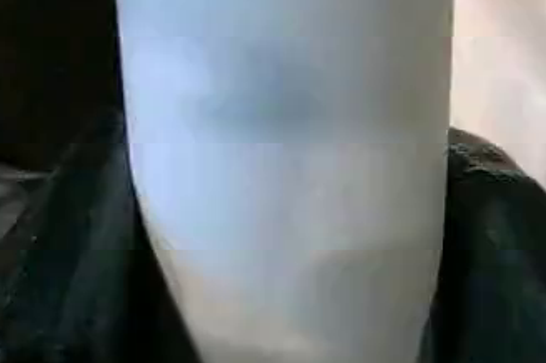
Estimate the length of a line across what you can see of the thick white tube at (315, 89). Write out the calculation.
Real size ≈ 3.9 cm
Opposite edges: (125, 89), (446, 89)
Apparent size = 446 - 125 = 321 px
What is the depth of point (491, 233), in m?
0.076
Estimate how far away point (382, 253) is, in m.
0.079
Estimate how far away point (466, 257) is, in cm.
8.1
